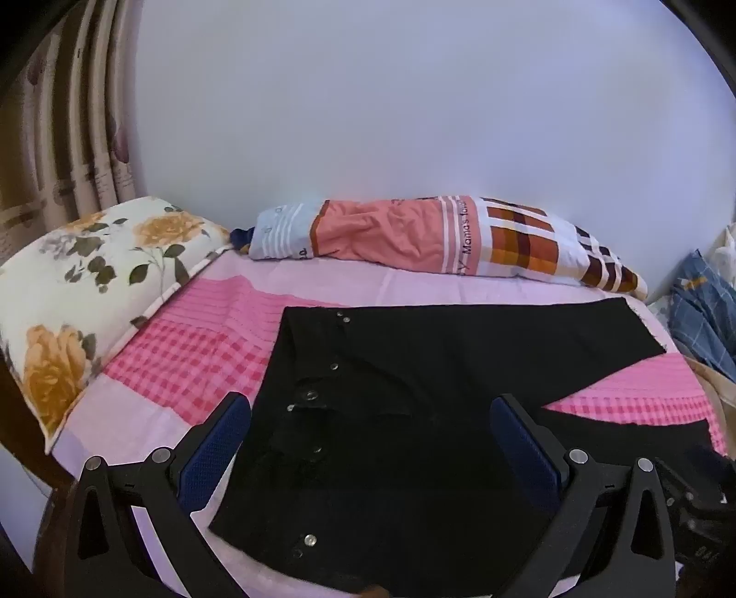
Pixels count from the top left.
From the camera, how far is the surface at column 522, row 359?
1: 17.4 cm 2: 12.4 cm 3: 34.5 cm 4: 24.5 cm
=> 3
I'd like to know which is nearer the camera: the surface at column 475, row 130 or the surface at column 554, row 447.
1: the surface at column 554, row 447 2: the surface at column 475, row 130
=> 1
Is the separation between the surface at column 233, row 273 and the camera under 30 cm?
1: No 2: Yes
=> 1
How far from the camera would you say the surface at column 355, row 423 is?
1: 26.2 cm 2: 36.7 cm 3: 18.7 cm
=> 1
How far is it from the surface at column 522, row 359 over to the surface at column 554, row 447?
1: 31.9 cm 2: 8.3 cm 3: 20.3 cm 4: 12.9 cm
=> 1
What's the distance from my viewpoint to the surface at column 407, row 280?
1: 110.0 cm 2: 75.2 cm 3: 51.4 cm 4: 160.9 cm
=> 3
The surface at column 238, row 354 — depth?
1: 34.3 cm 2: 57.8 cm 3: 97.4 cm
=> 1
